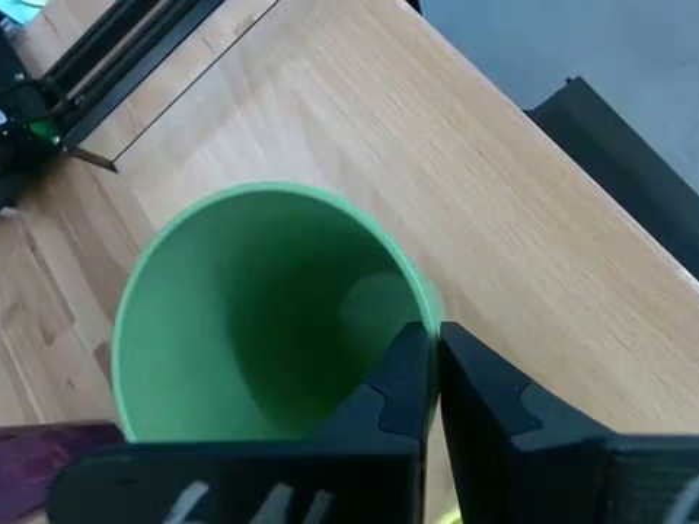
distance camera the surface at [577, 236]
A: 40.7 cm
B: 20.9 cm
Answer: B
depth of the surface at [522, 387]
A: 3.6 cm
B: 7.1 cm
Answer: B
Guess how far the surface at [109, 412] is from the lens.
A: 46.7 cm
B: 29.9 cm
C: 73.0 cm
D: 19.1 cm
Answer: A
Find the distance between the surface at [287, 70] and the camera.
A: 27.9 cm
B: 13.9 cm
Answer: A
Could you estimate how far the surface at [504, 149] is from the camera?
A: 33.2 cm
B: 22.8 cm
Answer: B
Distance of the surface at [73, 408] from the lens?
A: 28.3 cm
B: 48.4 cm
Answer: B
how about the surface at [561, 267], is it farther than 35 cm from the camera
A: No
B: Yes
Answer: A
